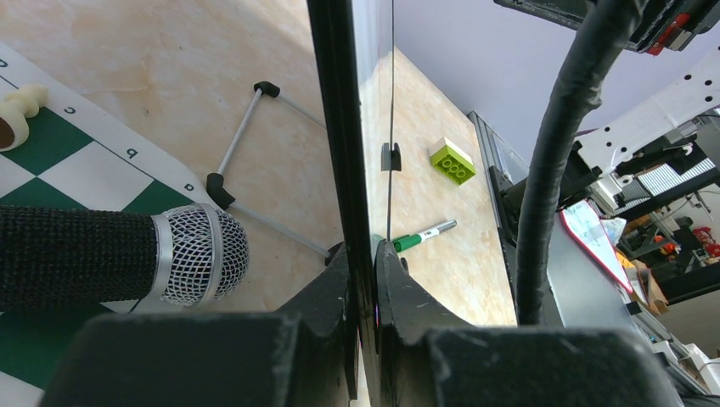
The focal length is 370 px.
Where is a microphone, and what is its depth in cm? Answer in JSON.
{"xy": [83, 256], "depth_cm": 13.9}
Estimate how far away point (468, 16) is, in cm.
73.8
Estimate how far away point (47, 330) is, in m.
0.150
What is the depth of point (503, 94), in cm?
84.1
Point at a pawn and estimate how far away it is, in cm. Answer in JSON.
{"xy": [23, 102], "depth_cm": 17.9}
